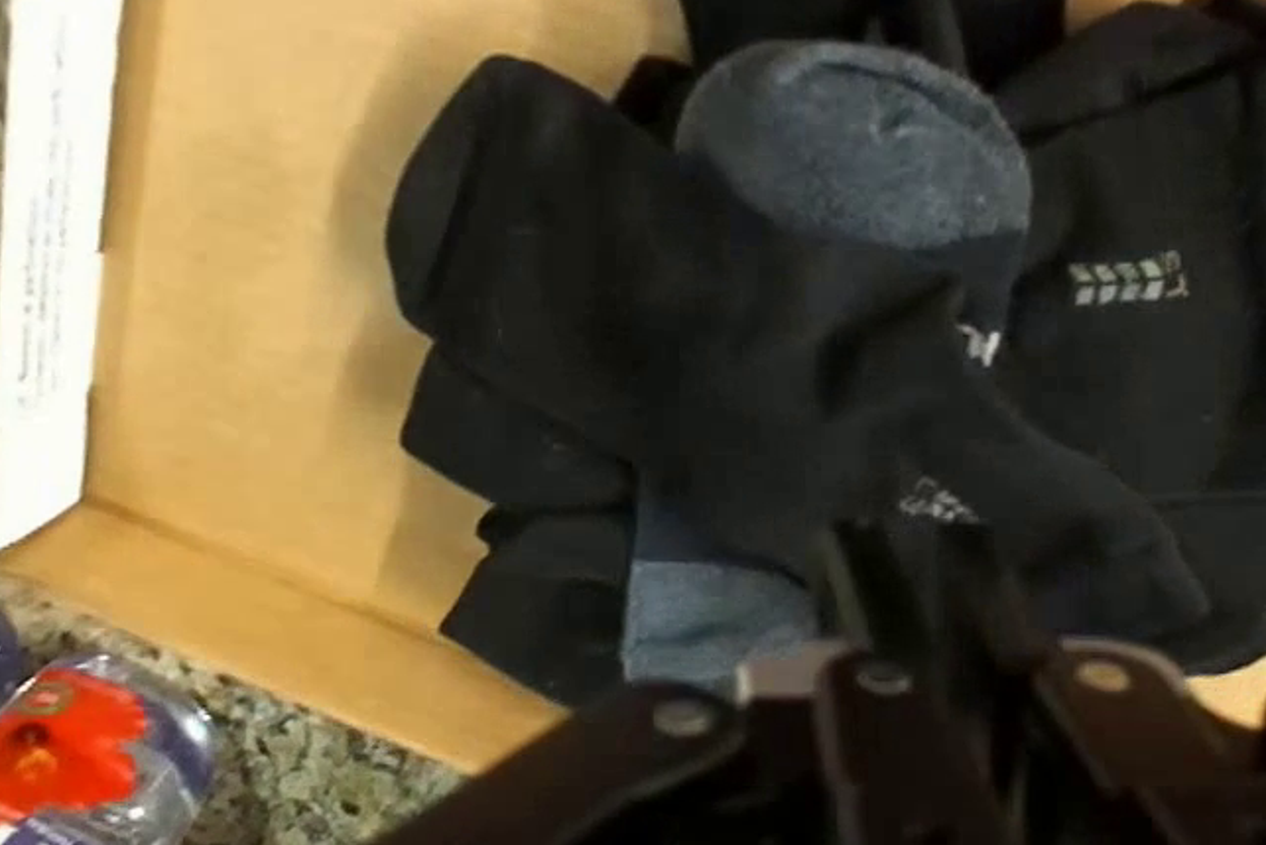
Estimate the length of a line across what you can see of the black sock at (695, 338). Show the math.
True size ~ 19.8 cm
Edge pixels: (398, 188), (1199, 593)
Size in pixels = sqrt((1199 - 398)**2 + (593 - 188)**2) = 898 px
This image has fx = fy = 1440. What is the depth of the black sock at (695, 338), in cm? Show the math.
Depth = focal length * true size / size in pixels = 1440 * 19.8 / 898 = 31.8 cm
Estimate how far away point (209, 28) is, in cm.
34.9
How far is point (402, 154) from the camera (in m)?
0.353
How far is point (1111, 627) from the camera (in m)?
0.326
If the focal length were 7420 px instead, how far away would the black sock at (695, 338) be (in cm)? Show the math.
Depth = focal length * true size / size in pixels = 7420 * 19.8 / 898 = 163.6 cm
